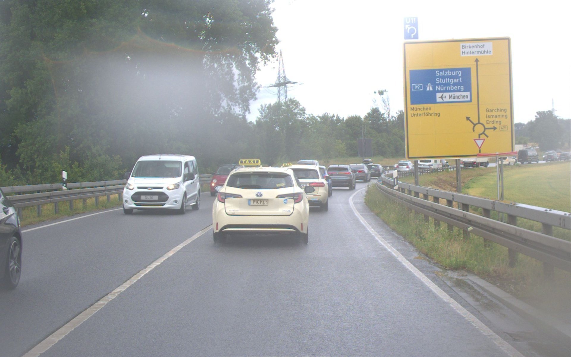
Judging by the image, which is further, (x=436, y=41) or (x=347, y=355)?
(x=436, y=41)

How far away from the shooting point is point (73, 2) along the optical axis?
75810mm

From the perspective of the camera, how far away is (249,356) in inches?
316

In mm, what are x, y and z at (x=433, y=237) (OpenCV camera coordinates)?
(2778, 1144, 18858)

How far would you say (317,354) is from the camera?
319 inches

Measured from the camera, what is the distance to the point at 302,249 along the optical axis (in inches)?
711

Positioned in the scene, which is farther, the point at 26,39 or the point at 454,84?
the point at 26,39

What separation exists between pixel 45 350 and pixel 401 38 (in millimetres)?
31418

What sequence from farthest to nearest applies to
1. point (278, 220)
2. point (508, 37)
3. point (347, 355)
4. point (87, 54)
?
point (87, 54) > point (508, 37) > point (278, 220) > point (347, 355)

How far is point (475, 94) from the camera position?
38307mm

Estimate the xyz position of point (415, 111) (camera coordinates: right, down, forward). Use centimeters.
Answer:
(499, -239, 3849)

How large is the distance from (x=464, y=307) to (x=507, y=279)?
2.48 m

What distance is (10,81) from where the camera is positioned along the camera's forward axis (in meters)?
74.3

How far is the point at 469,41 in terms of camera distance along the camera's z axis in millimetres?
38245

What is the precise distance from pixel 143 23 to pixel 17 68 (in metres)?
11.6

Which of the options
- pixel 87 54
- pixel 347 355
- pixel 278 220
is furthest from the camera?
pixel 87 54

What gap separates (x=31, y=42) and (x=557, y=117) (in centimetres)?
4675

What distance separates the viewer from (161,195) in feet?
98.4

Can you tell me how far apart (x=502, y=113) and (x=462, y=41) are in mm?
3104

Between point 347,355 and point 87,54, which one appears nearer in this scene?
point 347,355

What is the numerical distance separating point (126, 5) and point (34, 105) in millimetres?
9407

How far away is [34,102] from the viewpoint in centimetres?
6959

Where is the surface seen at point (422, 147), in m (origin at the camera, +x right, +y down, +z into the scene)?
(5.25, -1.05, 38.53)
